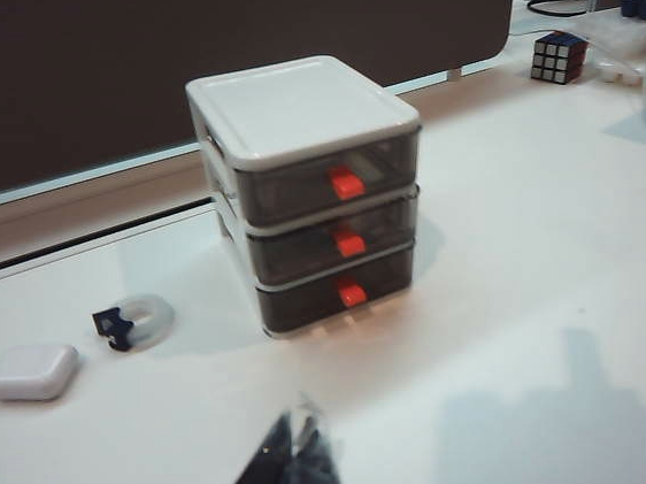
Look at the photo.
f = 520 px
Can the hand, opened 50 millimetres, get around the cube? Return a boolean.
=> False
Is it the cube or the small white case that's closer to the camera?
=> The small white case
